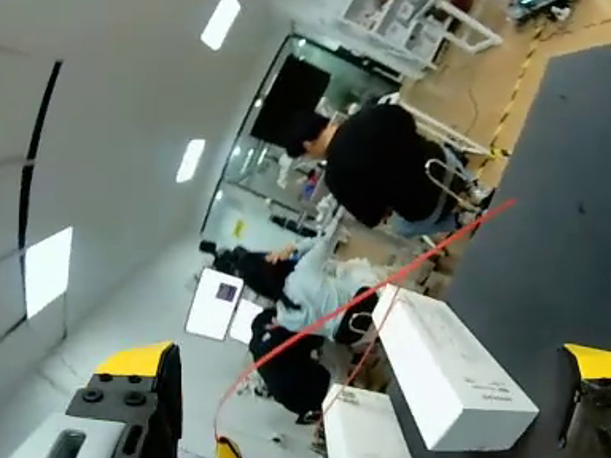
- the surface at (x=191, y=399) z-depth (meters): 2.71
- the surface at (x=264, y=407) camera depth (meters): 2.97
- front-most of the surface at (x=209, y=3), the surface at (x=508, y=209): surface at (x=508, y=209)
